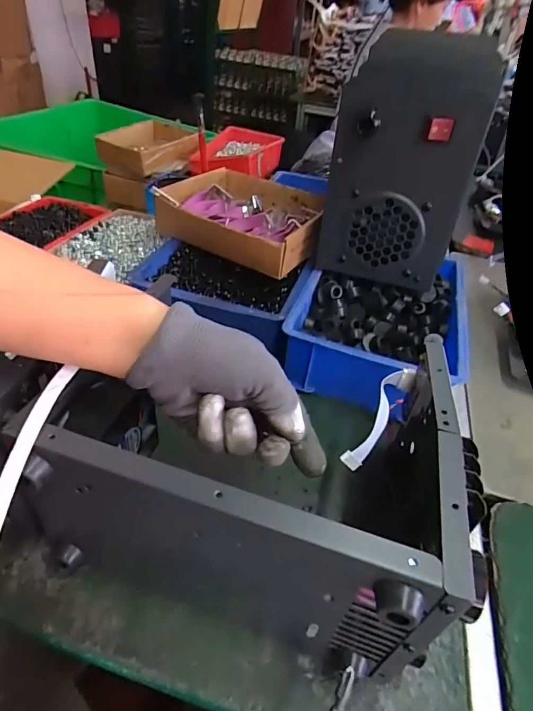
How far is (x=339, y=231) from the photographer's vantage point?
0.53 metres

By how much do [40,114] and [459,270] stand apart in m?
1.23

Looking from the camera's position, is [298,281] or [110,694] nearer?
[298,281]

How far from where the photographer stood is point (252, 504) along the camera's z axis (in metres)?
0.23

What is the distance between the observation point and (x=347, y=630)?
26.6 centimetres

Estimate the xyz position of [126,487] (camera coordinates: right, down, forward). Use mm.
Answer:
(-78, 73, 236)

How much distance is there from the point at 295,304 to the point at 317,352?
0.226 feet

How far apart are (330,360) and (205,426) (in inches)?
9.12

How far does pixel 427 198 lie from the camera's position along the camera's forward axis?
0.47 m

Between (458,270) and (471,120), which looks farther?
(458,270)

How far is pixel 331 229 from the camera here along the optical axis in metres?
0.53

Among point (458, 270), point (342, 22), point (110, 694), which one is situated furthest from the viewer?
point (342, 22)

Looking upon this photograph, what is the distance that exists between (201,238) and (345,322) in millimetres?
224

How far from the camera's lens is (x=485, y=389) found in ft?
1.82

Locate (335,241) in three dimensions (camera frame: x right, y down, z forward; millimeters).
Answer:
(87, -143, 534)

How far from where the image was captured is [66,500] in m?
0.27

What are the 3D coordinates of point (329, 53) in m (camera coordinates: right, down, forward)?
(0.309, -1.472, 2.064)

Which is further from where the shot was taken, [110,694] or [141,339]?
[110,694]

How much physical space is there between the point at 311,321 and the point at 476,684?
379mm

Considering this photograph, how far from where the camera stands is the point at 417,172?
1.499ft

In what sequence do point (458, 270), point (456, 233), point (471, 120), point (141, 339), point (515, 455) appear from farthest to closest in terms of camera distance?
point (456, 233) > point (458, 270) > point (515, 455) > point (471, 120) > point (141, 339)

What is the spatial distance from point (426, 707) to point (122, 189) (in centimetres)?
91.9

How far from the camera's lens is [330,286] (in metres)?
0.55
